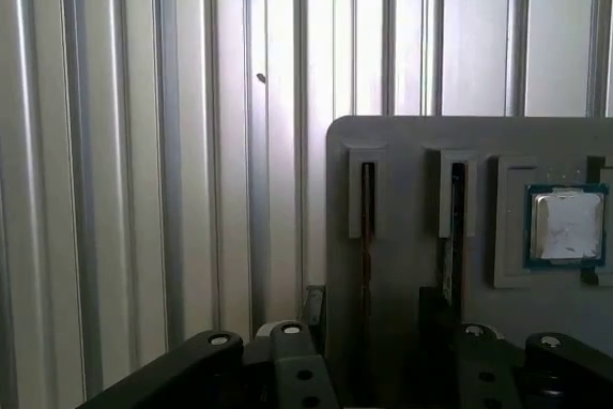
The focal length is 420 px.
Operator: Does the square processor chip measure wider than 20 mm across?
Robot: yes
Operator: Camera-to-square processor chip range?
Robot: 181 mm
